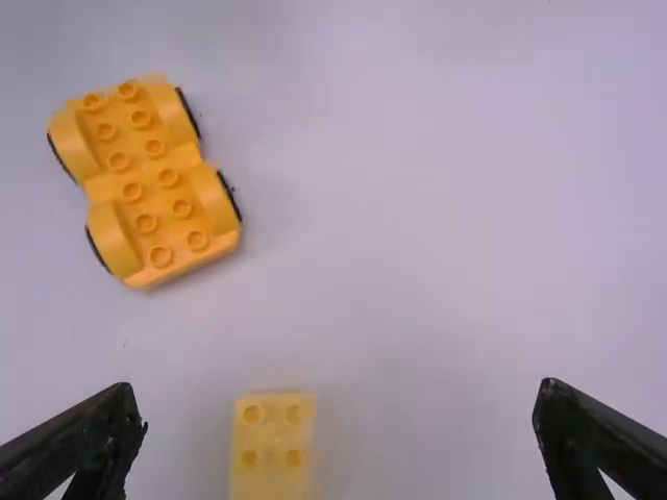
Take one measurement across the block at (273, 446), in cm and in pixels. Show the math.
Physical span ~ 3.0 cm
Edges: (232, 446), (312, 446)
Apparent span = 312 - 232 = 80 px
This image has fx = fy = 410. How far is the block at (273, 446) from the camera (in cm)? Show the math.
Depth = focal length * physical span / apparent span = 410 * 3.0 / 80 = 15.4 cm
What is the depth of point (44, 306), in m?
0.180
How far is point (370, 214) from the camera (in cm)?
21.1
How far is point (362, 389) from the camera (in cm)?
18.7
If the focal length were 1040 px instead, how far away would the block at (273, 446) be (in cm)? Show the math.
Depth = focal length * physical span / apparent span = 1040 * 3.0 / 80 = 39.0 cm
